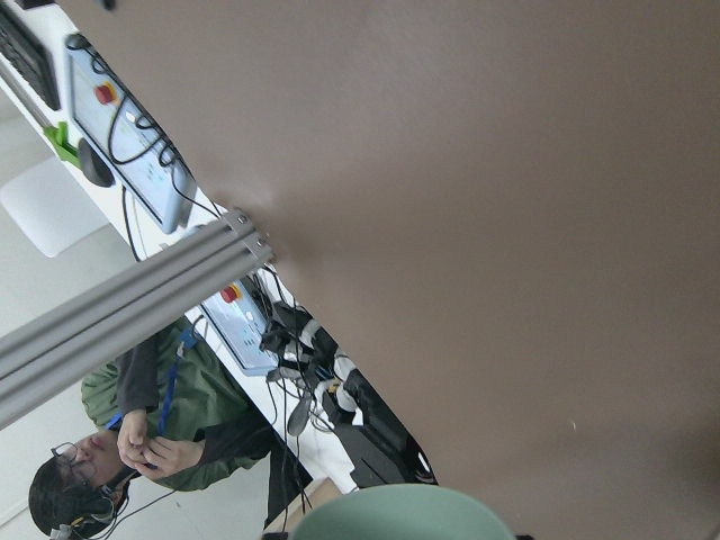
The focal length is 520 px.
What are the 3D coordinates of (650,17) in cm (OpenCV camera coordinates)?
(13.4, -11.9, 24.1)

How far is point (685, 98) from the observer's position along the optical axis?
0.25m

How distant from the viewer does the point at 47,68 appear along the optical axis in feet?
3.19

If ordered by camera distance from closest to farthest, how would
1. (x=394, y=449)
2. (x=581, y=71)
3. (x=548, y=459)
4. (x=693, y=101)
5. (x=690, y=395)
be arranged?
(x=693, y=101) → (x=581, y=71) → (x=690, y=395) → (x=548, y=459) → (x=394, y=449)

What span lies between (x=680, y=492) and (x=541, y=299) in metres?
0.17

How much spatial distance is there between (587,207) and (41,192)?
6.524 feet

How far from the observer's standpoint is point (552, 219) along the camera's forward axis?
13.01 inches

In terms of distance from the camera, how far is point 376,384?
585 mm

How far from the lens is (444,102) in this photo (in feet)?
1.11

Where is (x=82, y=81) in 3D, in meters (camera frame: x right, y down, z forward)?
(-0.452, -0.312, 0.849)

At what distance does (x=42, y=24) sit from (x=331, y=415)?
0.83 meters

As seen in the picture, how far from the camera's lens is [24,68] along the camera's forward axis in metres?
1.01

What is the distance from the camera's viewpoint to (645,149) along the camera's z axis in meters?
0.27

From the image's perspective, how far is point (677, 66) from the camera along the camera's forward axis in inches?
9.60

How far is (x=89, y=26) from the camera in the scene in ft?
1.98

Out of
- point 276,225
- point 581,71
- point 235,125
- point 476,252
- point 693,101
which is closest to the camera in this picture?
point 693,101

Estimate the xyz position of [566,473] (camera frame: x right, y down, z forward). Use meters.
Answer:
(0.175, 0.170, 0.444)

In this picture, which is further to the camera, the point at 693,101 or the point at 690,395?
the point at 690,395

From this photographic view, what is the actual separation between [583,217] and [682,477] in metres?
0.20

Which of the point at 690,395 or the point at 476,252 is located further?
the point at 476,252

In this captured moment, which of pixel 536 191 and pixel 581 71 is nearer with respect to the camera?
pixel 581 71

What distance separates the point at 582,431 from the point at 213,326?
0.84m

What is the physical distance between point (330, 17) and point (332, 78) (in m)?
0.04
